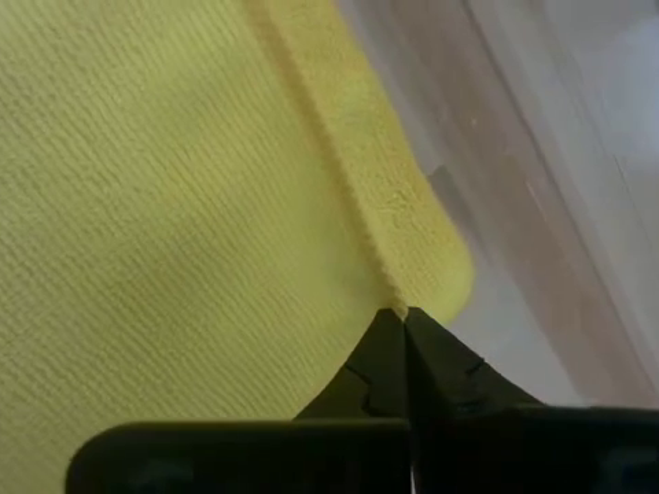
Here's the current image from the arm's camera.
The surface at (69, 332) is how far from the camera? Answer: roughly 4.2 inches
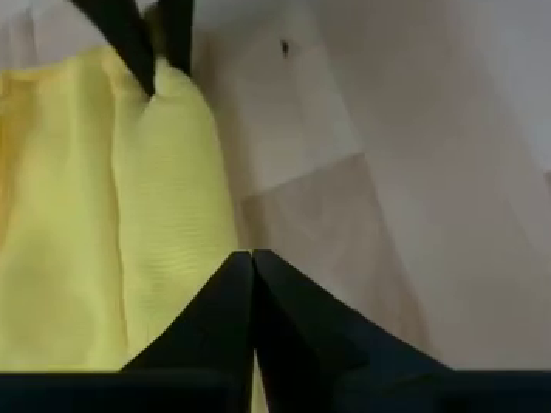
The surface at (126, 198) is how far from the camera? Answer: roughly 7.4 inches
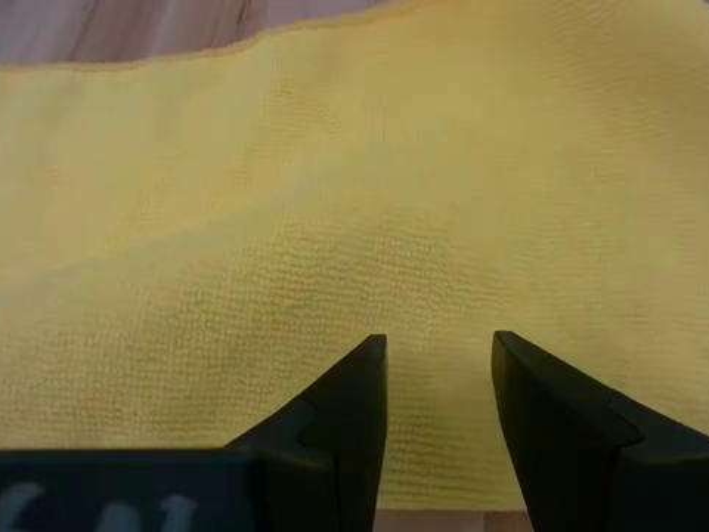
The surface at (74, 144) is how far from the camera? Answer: roughly 6.8 inches
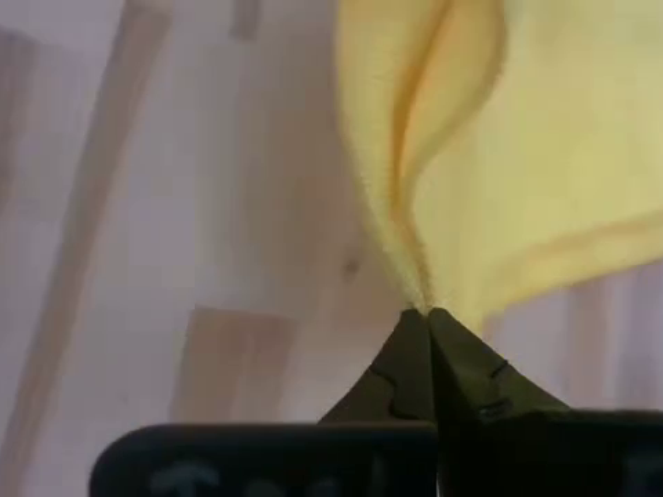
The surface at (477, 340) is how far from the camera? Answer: roughly 3.3 inches
